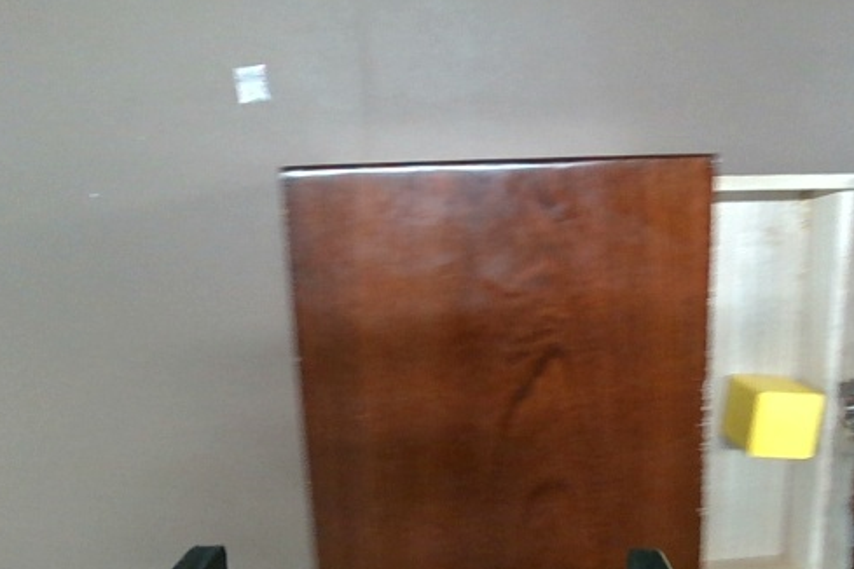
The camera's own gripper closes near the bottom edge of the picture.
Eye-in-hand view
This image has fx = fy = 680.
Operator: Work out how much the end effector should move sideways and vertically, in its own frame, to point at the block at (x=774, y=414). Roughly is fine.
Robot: right: 22 cm, down: 4 cm
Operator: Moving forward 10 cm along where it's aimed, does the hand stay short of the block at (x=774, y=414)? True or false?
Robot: true
